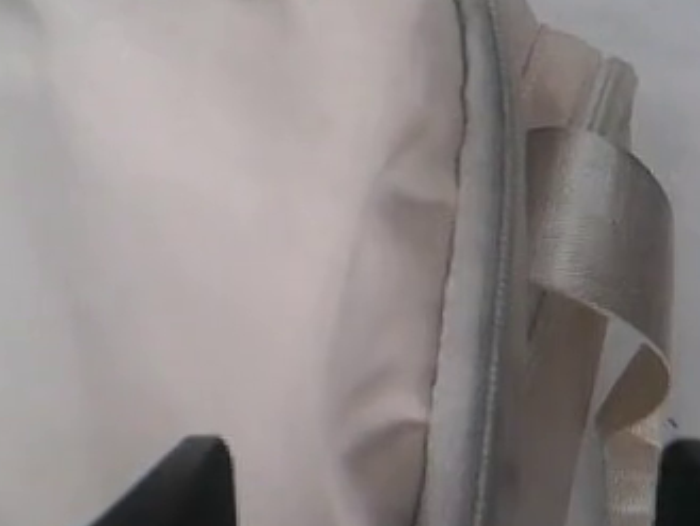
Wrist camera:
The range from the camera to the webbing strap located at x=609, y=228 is 203 millimeters.
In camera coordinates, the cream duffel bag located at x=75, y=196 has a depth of 201 millimeters.
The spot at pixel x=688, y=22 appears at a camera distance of 399 millimeters.
